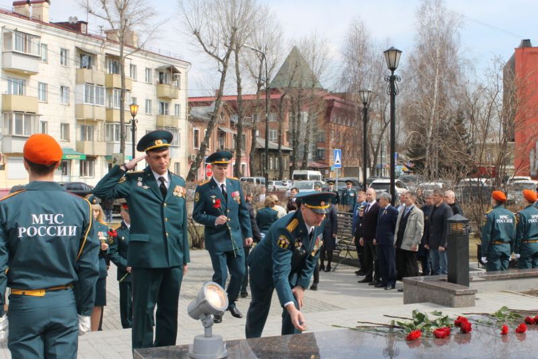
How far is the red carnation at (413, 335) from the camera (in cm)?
502.7
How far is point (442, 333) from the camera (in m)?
5.14
